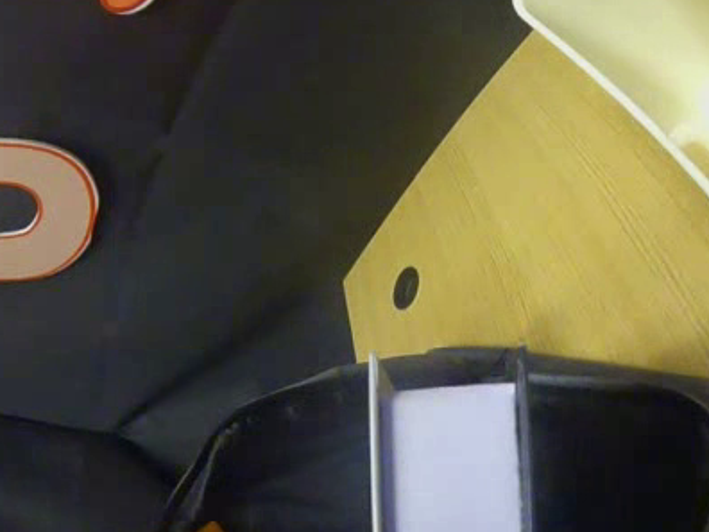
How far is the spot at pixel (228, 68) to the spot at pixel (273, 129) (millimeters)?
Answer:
107mm
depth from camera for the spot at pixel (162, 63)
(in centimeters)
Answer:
51.6cm
